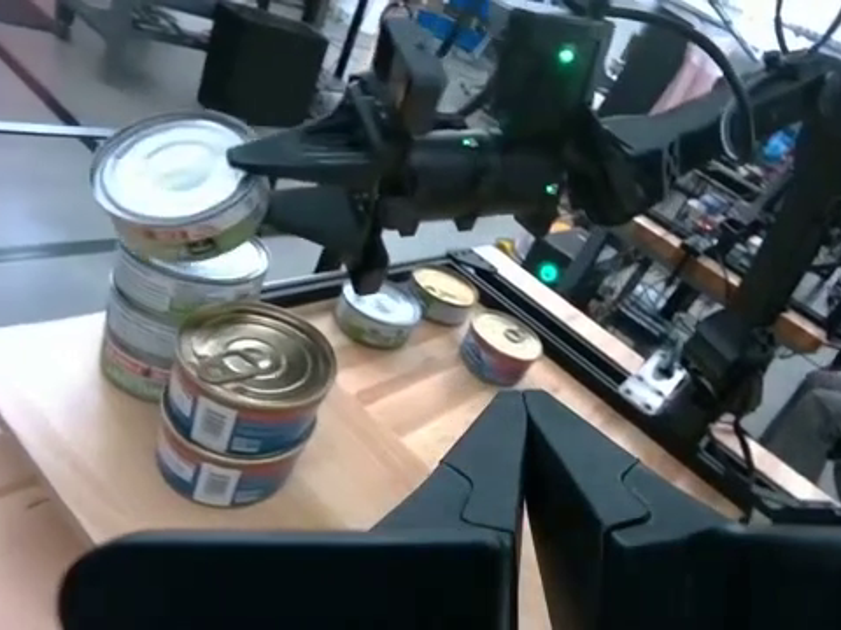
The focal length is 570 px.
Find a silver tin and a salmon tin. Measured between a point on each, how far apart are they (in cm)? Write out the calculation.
Silver tin: at (184, 203), depth ~ 28.8 cm
Salmon tin: at (254, 357), depth ~ 30.3 cm
Offset in the image plane ~ 8.5 cm
Depth offset = 30.3 - 28.8 = 1.5 cm
Distance = sqrt(offset in the image plane**2 + depth offset**2) = sqrt(8.5**2 + 1.5**2) = 8.6 cm
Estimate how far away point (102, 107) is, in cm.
265.4
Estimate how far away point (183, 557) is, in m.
0.035
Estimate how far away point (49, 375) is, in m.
0.337
